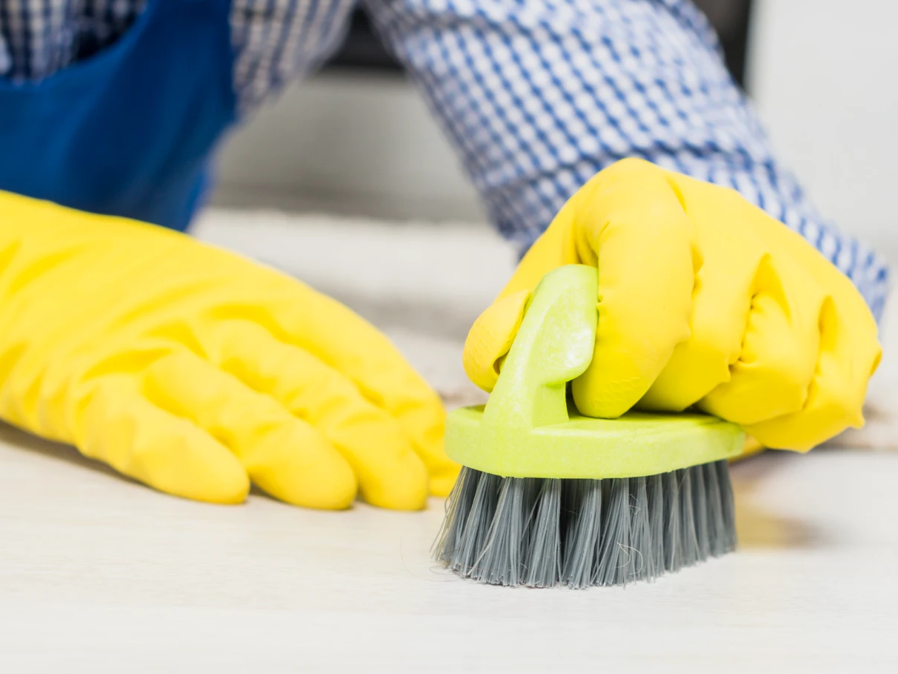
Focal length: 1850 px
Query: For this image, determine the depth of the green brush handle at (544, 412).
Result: 55.8 cm
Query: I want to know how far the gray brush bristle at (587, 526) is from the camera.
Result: 57.4 cm
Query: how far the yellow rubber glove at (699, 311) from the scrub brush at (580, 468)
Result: 6.3 cm
